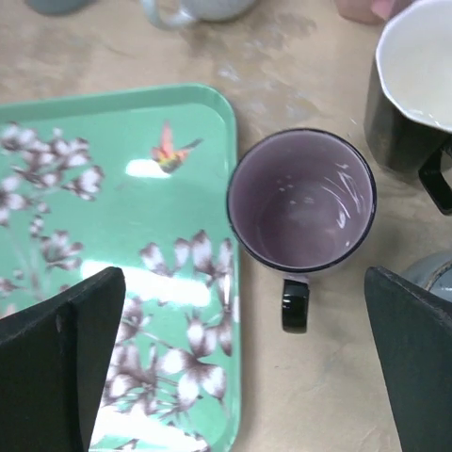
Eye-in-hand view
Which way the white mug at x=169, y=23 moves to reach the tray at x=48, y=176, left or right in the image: left.
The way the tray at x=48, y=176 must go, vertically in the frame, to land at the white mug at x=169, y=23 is up.
